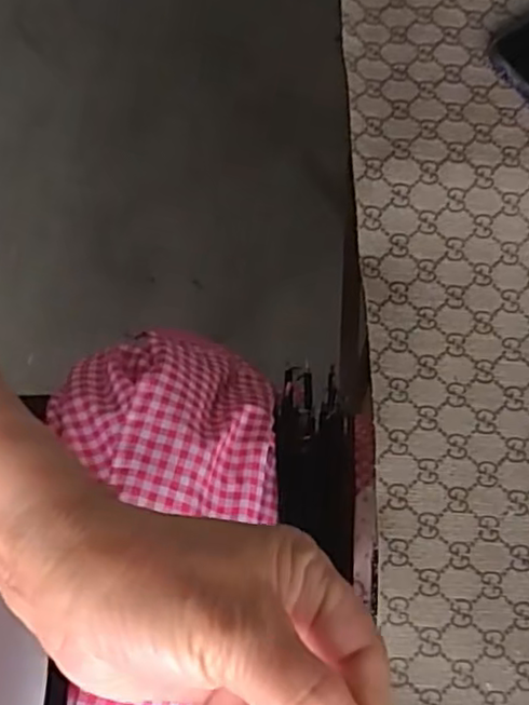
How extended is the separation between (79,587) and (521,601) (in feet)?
0.744

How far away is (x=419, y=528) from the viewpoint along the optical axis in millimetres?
333

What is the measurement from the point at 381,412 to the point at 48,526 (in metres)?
0.196

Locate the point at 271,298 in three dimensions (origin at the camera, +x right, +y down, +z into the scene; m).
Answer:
(0.016, -0.084, 1.174)

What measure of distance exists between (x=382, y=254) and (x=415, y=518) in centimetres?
14.3

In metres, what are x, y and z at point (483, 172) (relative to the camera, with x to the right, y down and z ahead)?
(0.121, -0.097, 0.387)

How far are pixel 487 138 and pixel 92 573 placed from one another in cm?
32.0

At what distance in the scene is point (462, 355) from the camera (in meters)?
0.364

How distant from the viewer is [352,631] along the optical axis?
7.67 inches

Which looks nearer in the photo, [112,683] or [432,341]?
[112,683]

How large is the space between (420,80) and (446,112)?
2.6 centimetres

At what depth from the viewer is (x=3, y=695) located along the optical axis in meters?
0.274

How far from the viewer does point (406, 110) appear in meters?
0.401

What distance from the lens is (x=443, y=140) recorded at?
392 millimetres

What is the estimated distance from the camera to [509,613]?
1.039ft

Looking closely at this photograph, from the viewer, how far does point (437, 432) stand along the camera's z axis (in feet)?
1.149

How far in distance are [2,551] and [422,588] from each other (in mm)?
199

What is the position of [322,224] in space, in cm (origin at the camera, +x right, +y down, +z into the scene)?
(9.6, -19.7, 113.2)

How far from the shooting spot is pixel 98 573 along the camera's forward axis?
0.606 ft
